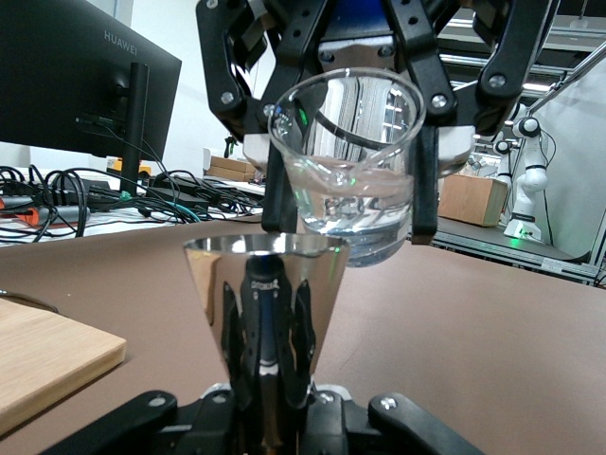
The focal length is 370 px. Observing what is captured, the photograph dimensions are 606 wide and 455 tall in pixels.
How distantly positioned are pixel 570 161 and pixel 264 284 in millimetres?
2699

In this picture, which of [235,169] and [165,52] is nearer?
[165,52]

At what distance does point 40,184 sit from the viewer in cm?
67.1

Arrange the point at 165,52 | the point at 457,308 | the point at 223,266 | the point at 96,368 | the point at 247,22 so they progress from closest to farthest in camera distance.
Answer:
the point at 223,266 → the point at 247,22 → the point at 96,368 → the point at 457,308 → the point at 165,52

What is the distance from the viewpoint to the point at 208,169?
250.6 centimetres

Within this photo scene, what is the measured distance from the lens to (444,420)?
28.2 centimetres

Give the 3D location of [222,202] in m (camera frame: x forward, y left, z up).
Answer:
(1.109, 0.255, 0.088)

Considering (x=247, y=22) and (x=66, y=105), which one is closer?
(x=247, y=22)

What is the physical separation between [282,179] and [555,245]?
7.948 ft

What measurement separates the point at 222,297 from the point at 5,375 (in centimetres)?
21.5

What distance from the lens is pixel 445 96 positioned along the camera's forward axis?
5.93 inches

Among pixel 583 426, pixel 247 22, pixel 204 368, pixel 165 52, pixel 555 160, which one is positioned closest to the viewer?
pixel 247 22

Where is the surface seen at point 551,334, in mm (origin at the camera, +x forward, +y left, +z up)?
(543, -366, -153)

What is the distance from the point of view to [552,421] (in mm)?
313

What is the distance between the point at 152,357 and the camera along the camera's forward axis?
289 millimetres

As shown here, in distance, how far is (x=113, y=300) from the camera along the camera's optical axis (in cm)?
37.2

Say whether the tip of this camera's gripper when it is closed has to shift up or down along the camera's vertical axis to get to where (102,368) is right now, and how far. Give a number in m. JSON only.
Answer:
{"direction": "down", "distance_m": 0.034}

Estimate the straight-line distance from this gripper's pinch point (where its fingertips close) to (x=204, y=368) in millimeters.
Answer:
151

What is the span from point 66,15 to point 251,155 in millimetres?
815

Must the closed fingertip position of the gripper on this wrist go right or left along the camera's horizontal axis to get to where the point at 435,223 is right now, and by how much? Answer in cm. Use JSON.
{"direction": "right", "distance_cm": 6.2}

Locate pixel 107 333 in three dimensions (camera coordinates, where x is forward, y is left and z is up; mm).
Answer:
(281, 154, -79)

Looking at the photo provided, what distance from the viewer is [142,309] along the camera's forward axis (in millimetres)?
366

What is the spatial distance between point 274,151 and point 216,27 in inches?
3.14

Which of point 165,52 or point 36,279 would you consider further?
point 165,52

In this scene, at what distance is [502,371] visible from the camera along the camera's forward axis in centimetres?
39.0

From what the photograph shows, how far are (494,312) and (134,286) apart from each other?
54.4 cm

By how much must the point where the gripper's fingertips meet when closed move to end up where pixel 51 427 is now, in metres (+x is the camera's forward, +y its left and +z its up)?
(0.041, 0.133, -0.048)
